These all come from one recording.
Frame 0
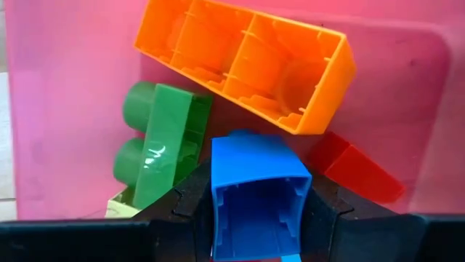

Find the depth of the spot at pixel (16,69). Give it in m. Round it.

0.15 meters

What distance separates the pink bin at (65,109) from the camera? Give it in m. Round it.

0.15 meters

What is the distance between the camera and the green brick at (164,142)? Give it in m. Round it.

0.11 meters

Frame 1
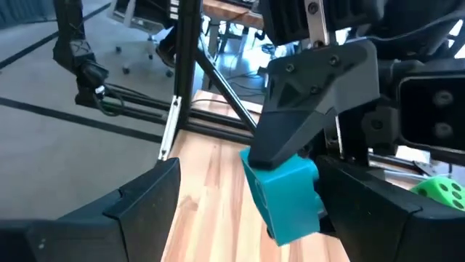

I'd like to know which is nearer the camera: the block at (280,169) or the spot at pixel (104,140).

The block at (280,169)

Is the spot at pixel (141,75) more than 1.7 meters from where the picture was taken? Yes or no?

Yes

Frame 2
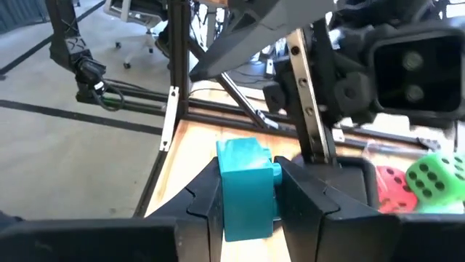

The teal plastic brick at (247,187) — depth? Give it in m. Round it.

0.08 meters

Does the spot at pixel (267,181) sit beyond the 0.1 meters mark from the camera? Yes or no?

No

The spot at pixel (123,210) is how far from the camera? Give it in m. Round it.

1.30 meters

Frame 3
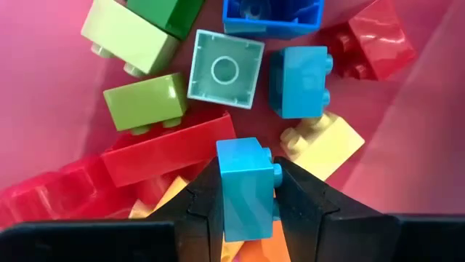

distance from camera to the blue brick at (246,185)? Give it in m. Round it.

0.08 meters

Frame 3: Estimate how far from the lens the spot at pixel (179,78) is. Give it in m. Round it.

0.11 meters

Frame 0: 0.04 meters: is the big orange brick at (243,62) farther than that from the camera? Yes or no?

Yes

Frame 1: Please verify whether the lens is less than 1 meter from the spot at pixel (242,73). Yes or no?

No

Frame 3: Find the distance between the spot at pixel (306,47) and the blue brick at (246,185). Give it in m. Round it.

0.06 meters

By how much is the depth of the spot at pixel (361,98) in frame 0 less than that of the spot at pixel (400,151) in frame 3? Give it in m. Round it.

0.02 meters

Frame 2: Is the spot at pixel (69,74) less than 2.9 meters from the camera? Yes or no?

Yes

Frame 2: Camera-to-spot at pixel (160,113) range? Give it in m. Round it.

0.64 meters

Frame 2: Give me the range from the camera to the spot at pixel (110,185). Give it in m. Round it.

1.39 meters

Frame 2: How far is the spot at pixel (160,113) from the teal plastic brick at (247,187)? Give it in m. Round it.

0.59 meters

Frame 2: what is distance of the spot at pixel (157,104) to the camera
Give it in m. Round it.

0.65 meters

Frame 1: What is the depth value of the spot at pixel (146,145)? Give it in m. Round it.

1.65 meters

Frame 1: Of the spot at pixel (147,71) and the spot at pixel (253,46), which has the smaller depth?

The spot at pixel (147,71)

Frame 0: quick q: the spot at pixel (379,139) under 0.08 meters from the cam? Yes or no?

No

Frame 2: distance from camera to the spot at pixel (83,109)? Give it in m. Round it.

1.77 meters

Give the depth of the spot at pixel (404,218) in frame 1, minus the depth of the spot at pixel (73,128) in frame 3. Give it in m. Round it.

-0.07 meters

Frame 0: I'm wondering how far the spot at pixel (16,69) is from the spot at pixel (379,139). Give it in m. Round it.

0.22 meters

